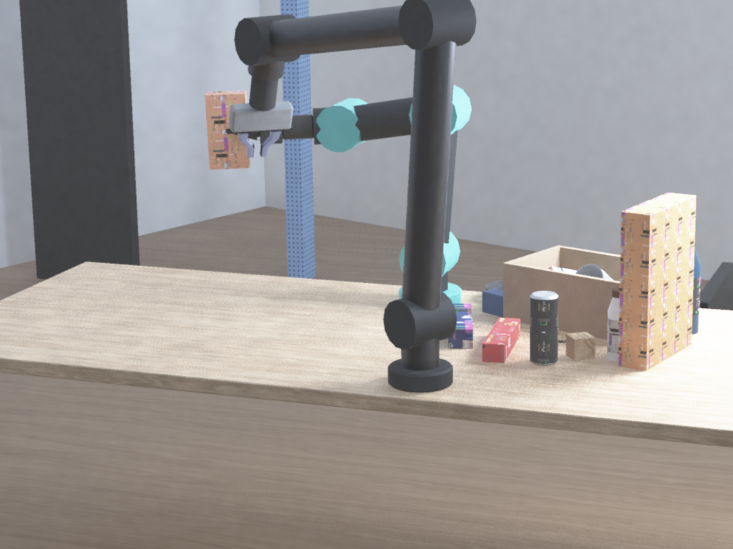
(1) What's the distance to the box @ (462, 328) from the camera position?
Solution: approx. 338 cm
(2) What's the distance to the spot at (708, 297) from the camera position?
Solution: approx. 482 cm
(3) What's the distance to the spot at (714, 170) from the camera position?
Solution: approx. 622 cm
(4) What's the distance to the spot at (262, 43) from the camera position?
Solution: approx. 324 cm
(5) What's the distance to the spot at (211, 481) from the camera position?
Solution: approx. 440 cm
